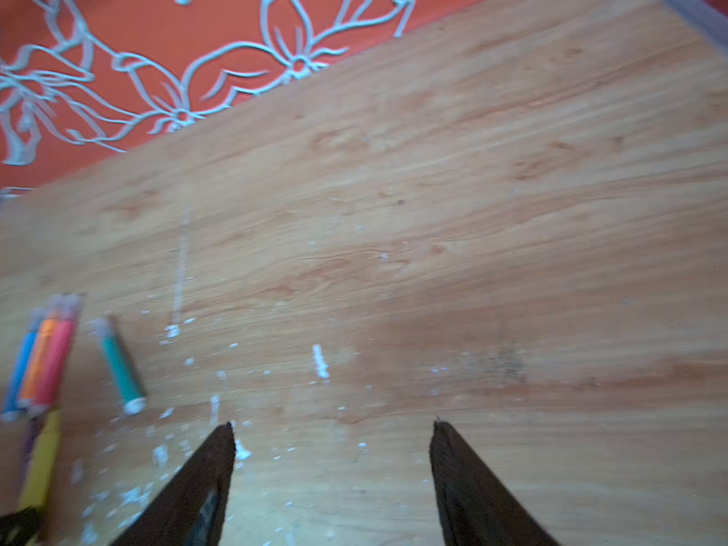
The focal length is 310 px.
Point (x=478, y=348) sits 23.0 cm from the camera.
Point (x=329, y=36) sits 45.2 cm from the camera.
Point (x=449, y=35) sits 40.2 cm from the camera.
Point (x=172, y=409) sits 26.8 cm from the camera.
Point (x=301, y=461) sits 22.5 cm from the camera.
